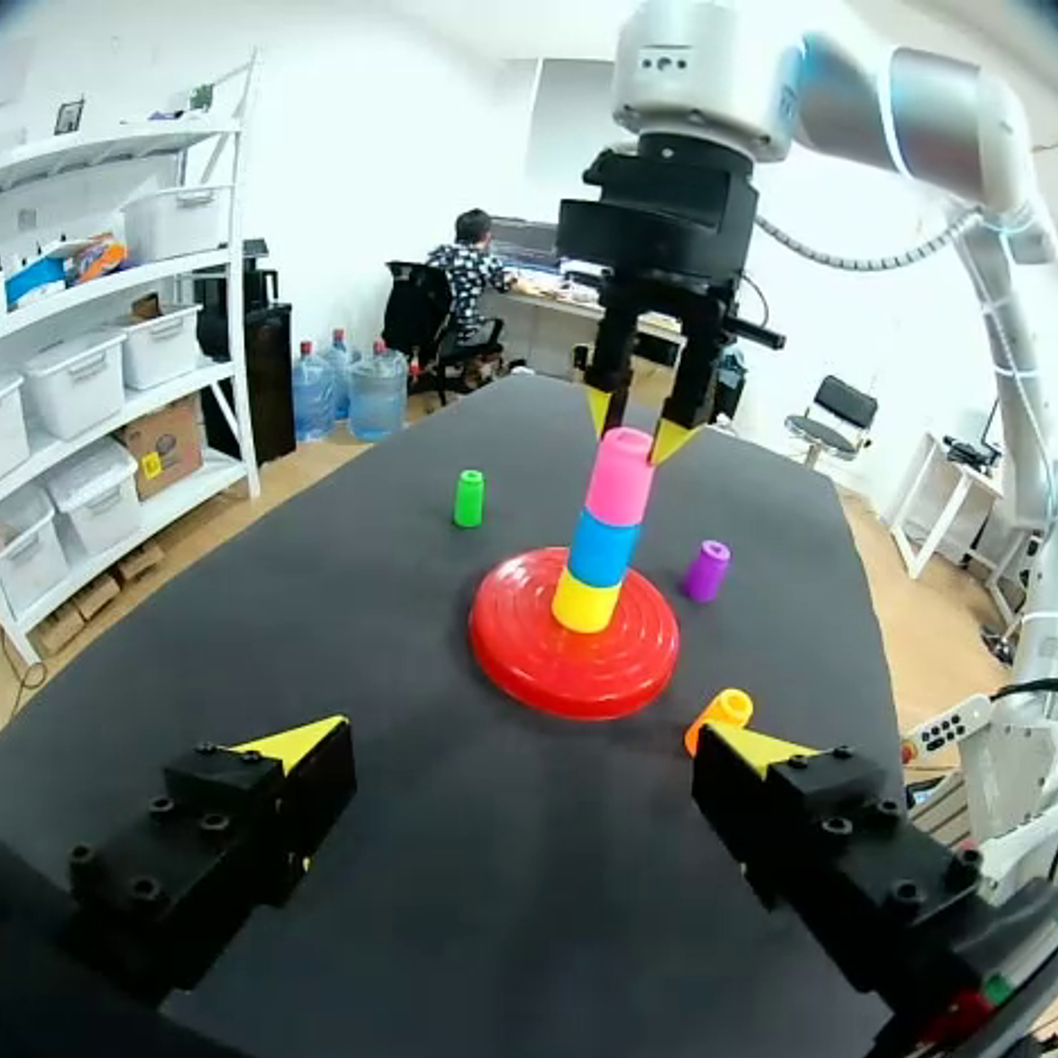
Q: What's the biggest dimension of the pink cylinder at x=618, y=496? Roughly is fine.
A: close to 63 millimetres
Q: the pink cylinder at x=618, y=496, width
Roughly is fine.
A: The pink cylinder at x=618, y=496: about 38 millimetres.
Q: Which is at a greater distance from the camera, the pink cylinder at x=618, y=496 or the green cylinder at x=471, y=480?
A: That would be the green cylinder.
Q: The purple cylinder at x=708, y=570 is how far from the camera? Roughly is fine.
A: 427 millimetres.
